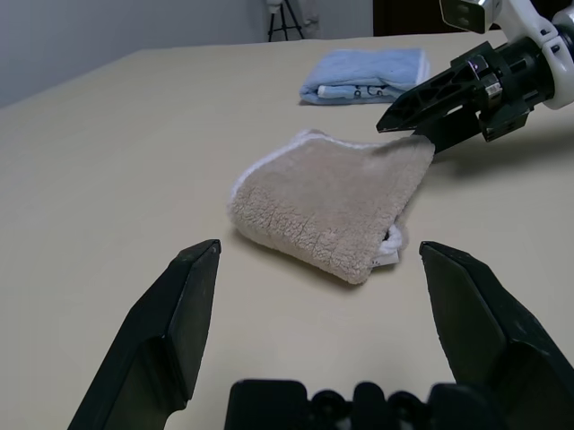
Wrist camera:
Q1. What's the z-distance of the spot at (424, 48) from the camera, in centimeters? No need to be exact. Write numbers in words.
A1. sixty-one centimetres

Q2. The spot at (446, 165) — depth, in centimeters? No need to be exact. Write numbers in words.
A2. thirty-three centimetres

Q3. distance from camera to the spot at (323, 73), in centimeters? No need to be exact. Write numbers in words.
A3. forty-nine centimetres

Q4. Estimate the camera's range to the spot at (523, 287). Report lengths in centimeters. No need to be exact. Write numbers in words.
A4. twenty-two centimetres

